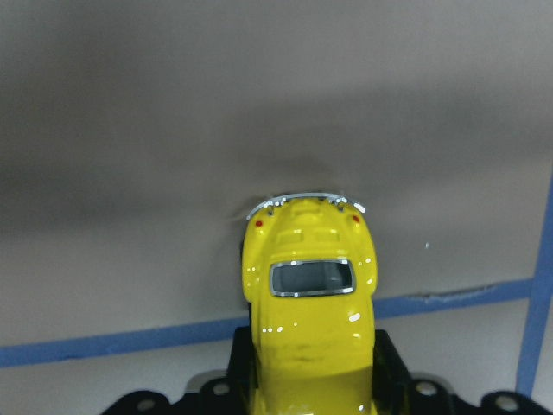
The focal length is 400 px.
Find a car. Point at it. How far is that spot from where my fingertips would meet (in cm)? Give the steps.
Where the fingertips would meet: at (309, 352), depth ≈ 16.0 cm
Car: at (309, 274), depth ≈ 13.3 cm
Forward = object depth − fingertip depth = 13.3 − 16.0 = -2.7 cm
Right of the fingertips ≈ -0.2 cm
Down from the fingertips ≈ -3.6 cm
Straight-line distance = √(forward² + right² + down²) = √((-2.7)² + (-0.2)² + (-3.6)²) = 4.5 cm
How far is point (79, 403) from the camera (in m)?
0.176
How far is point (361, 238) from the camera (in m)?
0.139
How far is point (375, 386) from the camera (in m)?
0.140
